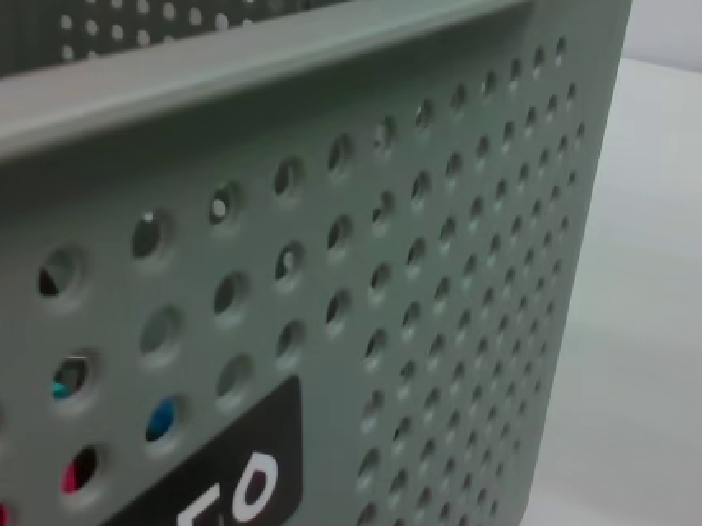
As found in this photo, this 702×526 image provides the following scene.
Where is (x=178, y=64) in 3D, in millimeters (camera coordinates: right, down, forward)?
(-14, -16, 84)

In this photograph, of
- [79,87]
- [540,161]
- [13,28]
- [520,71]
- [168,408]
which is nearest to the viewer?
[79,87]

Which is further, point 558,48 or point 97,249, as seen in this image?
point 558,48

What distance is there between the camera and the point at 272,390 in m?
0.12

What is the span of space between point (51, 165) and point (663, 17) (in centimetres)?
70.5

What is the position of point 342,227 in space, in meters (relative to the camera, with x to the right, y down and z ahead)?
(-0.001, -0.004, 0.125)

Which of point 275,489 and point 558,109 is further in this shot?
point 558,109

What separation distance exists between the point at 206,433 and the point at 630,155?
18.66 inches

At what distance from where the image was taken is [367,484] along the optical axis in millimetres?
149

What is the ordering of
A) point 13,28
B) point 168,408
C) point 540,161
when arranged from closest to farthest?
point 168,408
point 540,161
point 13,28

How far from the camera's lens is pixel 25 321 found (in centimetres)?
8.4

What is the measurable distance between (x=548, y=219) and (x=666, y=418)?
156 millimetres

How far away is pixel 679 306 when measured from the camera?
0.39 metres

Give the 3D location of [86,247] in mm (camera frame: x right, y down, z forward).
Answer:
(-23, -1, 87)

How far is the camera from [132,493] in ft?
0.33

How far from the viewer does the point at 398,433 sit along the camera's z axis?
0.16m

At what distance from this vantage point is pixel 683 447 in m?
0.31

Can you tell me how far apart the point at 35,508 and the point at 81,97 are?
0.127 feet

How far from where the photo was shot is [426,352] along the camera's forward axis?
156 millimetres

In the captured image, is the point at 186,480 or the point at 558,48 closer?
the point at 186,480

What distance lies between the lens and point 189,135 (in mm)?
93

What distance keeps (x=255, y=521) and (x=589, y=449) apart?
0.20 meters

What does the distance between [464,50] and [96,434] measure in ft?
0.24
